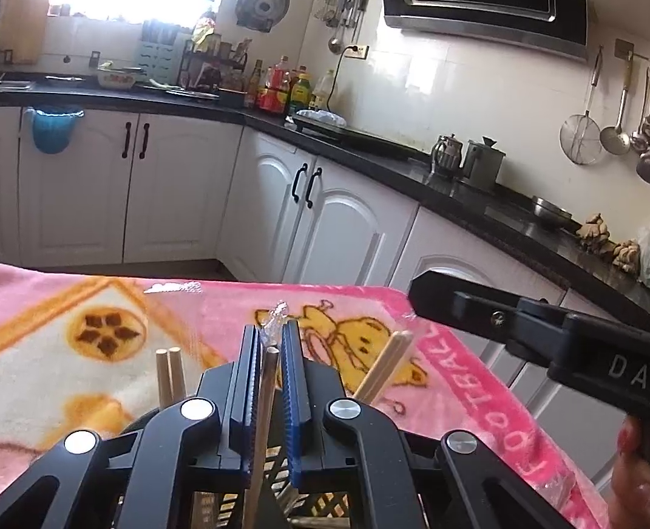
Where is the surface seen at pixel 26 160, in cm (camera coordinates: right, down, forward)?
(-93.2, -33.0, 87.2)

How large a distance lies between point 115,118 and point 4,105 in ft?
1.281

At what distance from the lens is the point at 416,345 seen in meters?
0.530

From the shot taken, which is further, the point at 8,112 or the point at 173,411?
the point at 8,112

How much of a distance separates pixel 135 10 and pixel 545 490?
2.063 m

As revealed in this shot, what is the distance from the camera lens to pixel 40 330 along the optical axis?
12.14 inches

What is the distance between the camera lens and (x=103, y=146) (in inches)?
40.69

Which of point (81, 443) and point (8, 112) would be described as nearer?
point (81, 443)

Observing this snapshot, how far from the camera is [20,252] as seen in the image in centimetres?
99.8

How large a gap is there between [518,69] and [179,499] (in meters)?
1.457

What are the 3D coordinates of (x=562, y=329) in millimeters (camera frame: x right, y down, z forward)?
(69, 19, 90)

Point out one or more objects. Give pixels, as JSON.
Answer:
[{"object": "wooden chopstick", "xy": [258, 446]}, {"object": "dark counter", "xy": [480, 185]}]

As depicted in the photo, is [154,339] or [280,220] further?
[280,220]

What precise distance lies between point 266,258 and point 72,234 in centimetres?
72.0

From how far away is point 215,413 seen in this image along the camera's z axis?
74mm

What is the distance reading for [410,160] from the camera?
1.293 meters

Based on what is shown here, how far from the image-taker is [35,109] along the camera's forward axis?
31.79 inches

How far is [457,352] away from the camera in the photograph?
1.764 ft
